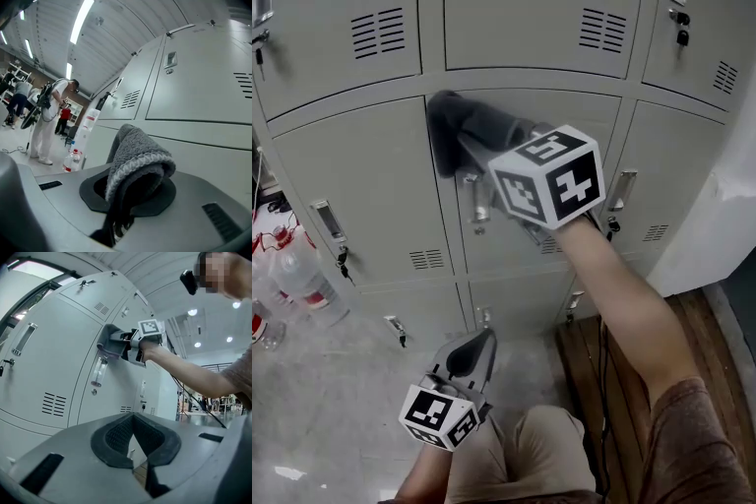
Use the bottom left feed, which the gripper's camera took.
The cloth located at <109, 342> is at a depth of 10.7 in.
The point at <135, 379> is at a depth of 16.3 in.
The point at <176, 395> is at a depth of 34.4 in.
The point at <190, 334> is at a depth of 135.3 in.
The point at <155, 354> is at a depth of 8.8 in.
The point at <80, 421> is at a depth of 8.3 in.
